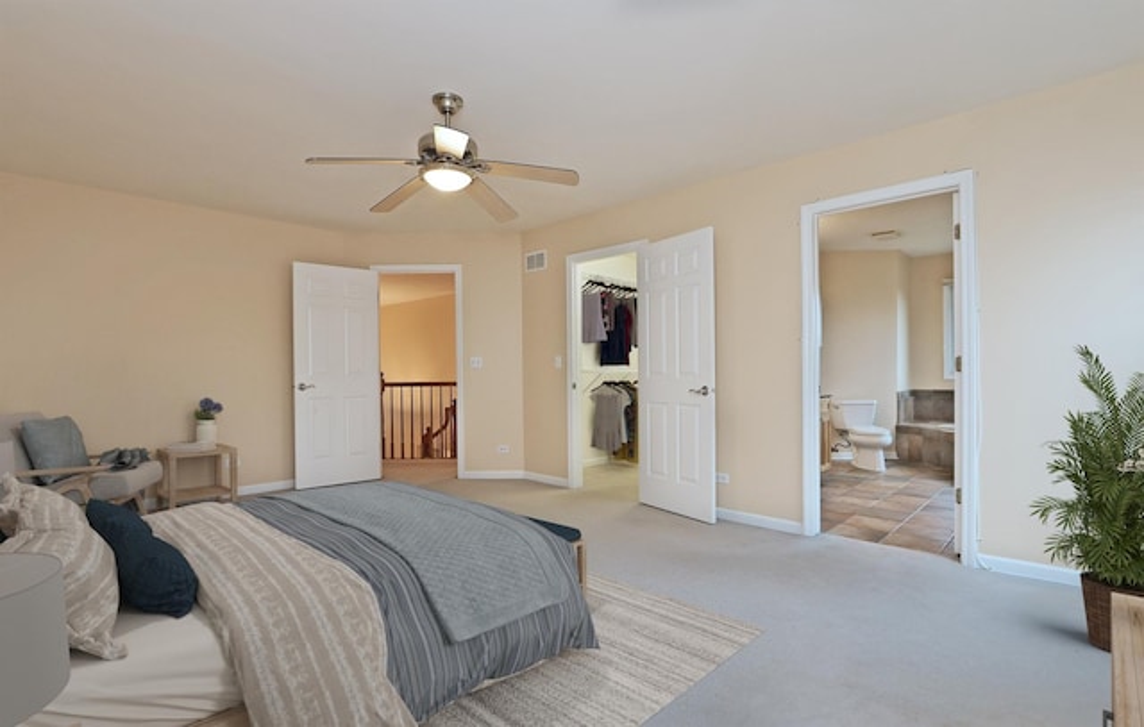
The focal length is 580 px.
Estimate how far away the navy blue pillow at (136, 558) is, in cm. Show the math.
Endpoints: (90, 500), (190, 612)
Actual size ≈ 39.5 cm
Size in pixels = √((190 − 90)² + (612 − 500)²) = 150 px
Depth = focal length × actual size ÷ size in pixels = 580 × 39.5 ÷ 150 = 152.7 cm
